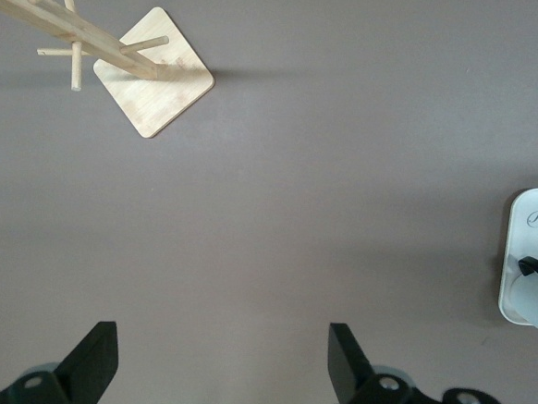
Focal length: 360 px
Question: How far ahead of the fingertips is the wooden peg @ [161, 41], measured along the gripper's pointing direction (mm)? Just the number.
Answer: 308

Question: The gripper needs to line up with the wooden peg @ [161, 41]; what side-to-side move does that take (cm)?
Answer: left by 10

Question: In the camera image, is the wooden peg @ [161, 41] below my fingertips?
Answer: no

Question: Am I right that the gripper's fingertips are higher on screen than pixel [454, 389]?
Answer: yes

